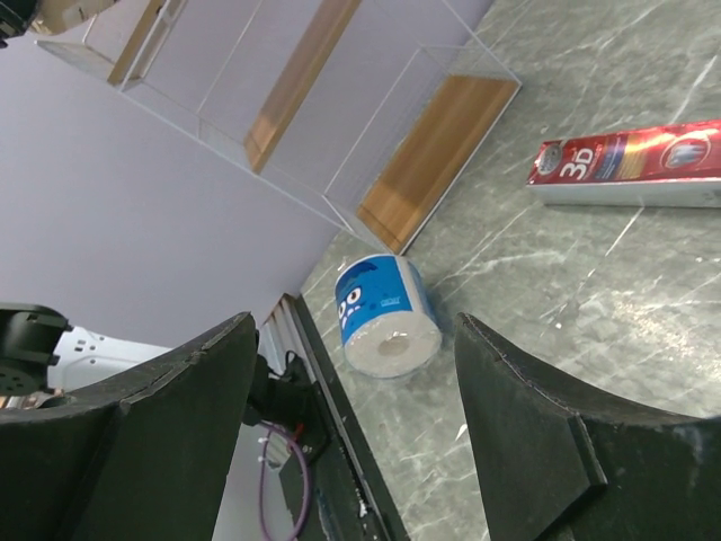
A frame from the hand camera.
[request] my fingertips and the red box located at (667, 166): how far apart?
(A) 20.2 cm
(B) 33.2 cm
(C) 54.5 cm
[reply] (B)
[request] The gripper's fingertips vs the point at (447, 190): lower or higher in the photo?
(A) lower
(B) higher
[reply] (A)
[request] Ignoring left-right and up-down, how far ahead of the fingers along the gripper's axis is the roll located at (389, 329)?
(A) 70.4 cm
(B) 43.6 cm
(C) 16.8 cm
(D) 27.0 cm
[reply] (C)
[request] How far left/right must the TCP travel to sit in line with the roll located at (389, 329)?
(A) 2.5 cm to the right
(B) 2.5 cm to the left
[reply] (A)
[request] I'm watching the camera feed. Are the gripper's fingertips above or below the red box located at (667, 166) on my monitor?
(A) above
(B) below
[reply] (B)
